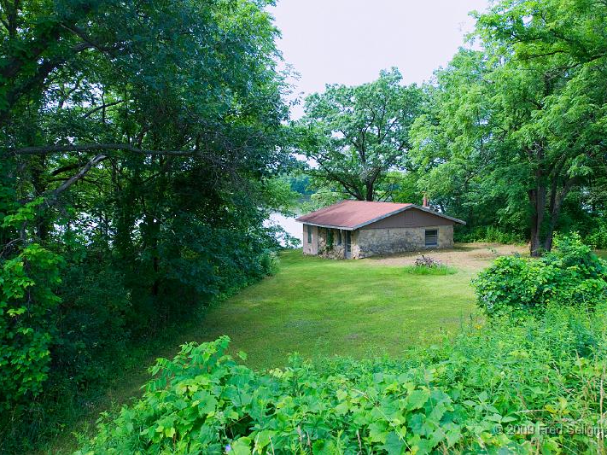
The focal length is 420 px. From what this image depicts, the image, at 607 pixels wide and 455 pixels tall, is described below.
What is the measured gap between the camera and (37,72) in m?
8.29

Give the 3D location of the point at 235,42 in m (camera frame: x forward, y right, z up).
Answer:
(9.44, -1.53, 4.16)

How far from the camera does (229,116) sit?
1222 centimetres

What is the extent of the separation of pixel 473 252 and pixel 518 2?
15885mm

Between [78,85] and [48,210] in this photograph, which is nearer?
[48,210]

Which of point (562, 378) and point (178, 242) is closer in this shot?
point (562, 378)

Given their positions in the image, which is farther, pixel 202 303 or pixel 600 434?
pixel 202 303

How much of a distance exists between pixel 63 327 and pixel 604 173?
28.3 m

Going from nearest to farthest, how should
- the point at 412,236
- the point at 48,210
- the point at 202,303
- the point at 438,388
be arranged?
the point at 438,388 < the point at 48,210 < the point at 202,303 < the point at 412,236

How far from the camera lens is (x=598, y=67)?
16962mm

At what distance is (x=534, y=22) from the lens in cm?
1648

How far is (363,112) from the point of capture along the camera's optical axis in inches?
1353

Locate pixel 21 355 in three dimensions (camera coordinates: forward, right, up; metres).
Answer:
(6.24, -4.11, -1.87)

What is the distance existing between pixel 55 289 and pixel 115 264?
259 centimetres

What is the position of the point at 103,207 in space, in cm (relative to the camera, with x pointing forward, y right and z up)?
(1045, -491, 50)

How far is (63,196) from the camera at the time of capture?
8604mm

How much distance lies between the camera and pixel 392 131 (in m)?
35.3

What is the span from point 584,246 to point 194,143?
31.7 ft

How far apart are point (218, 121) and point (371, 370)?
7.53m

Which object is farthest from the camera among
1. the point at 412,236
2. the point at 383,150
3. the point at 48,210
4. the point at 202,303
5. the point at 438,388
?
the point at 383,150

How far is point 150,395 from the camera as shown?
139 inches

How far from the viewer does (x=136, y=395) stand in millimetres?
8336

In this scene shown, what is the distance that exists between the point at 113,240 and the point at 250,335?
4.44 metres
